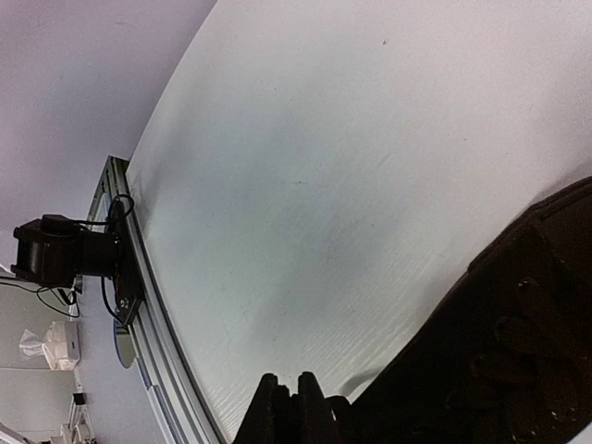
In this picture, the shoe located at <496, 369> is left of the gripper or right?
Answer: right
How far from the camera would you say the shoe located at <496, 369> is, in millimetres? Digits only.
Answer: 89
